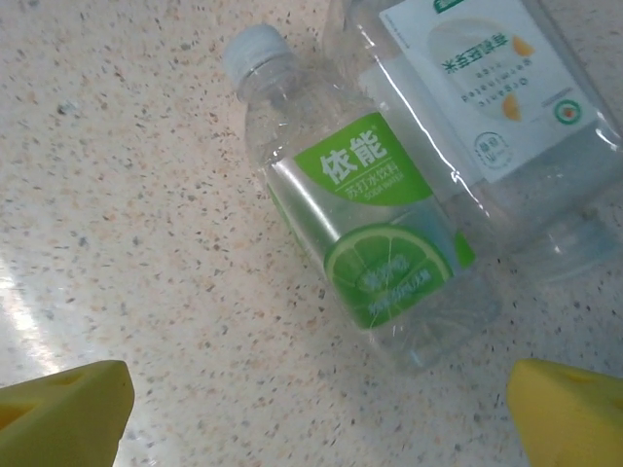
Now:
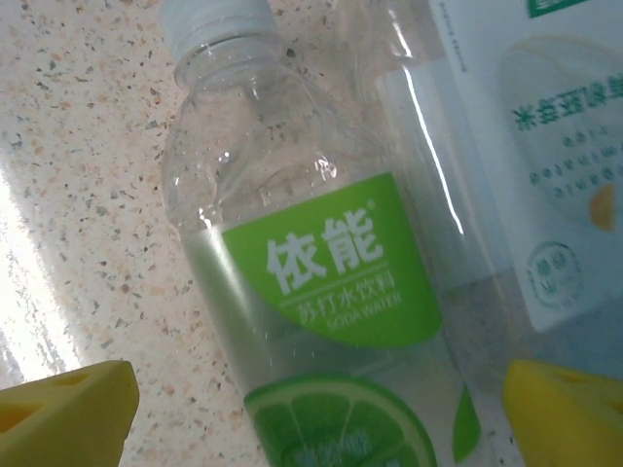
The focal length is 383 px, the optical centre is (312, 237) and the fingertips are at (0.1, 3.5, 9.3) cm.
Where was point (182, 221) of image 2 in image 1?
[267, 159]
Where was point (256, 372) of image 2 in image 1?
[327, 240]
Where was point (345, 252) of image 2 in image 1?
[365, 155]
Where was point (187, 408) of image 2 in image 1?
[275, 324]
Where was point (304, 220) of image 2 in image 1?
[337, 142]
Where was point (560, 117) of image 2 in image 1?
[470, 62]
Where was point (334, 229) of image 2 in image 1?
[356, 143]
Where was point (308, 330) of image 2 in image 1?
[354, 201]
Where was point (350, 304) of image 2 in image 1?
[375, 182]
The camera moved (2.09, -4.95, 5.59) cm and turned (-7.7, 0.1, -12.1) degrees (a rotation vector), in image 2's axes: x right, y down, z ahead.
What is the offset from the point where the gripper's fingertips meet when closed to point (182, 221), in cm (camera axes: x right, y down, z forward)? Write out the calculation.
In image 1: (267, 159)
Lens distortion: small
Corrected for the turn = (267, 159) rotated by (7.7, -0.1, 12.1) degrees = (288, 96)
Shift in y = 96 - 221 = -125 px
Pixels from centre = 96 - 237 = -141 px
Depth = (focal length * move down - pixels from centre * move ahead) / shift = (383 * (-4.95) - (-141) * 5.59) / (-125) = (-1895.85 - (-788.19)) / (-125) = -1107.66 / (-125) = 8.9 cm
Right of the camera = (x - centre x) * depth / focal length = (182 - 312) * 8.9 / 383 = -3.0 cm
Down from the camera = (y - centre y) * depth / focal length = (221 - 237) * 8.9 / 383 = -0.4 cm
Offset = (right, down, depth) - fingertips = (-3.0, -0.4, 8.9) - (0.1, 3.5, 9.3) = (-3.1, -3.9, -0.4) cm
Would the fingertips close on that exact spot? no
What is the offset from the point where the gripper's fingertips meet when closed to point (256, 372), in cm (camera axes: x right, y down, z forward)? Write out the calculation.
In image 1: (327, 240)
Lens distortion: small
Corrected for the turn = (327, 240) rotated by (7.7, -0.1, 12.1) degrees = (331, 192)
Shift in y = 192 - 372 = -180 px
Pixels from centre = 192 - 237 = -45 px
Depth = (focal length * move down - pixels from centre * move ahead) / shift = (383 * (-4.95) - (-45) * 5.59) / (-180) = (-1895.85 - (-251.55)) / (-180) = -1644.3 / (-180) = 9.1 cm
Right of the camera = (x - centre x) * depth / focal length = (256 - 312) * 9.1 / 383 = -1.3 cm
Down from the camera = (y - centre y) * depth / focal length = (372 - 237) * 9.1 / 383 = 3.2 cm
Offset = (right, down, depth) - fingertips = (-1.3, 3.2, 9.1) - (0.1, 3.5, 9.3) = (-1.4, -0.3, -0.2) cm
Would the fingertips close on that exact spot? yes
